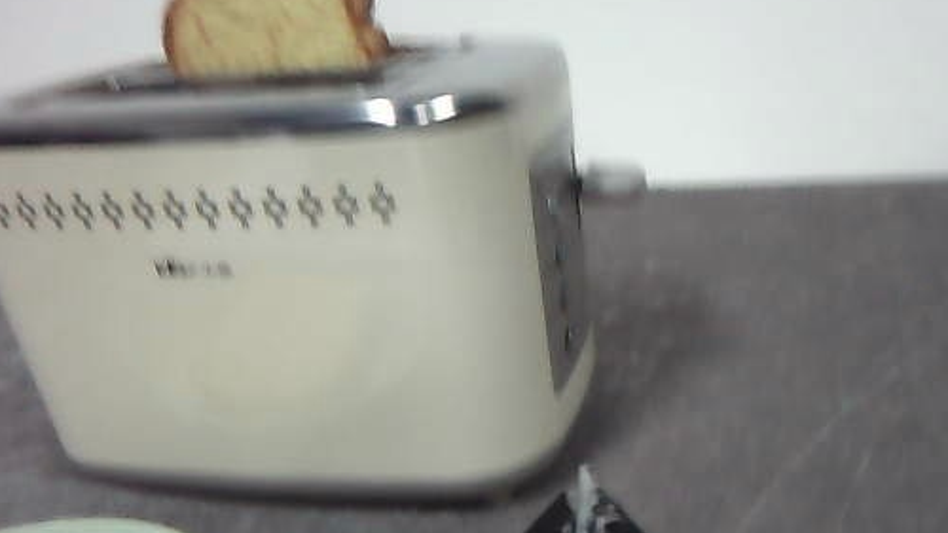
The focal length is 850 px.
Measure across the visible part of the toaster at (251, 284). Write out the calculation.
Physical span ≈ 24.5 cm
Opposite edges: (2, 303), (583, 259)
Span in pixels = √((583 − 2)² + (303 − 259)²) = 583 px
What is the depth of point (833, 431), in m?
0.407
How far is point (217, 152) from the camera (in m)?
0.299
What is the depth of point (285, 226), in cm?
30.9
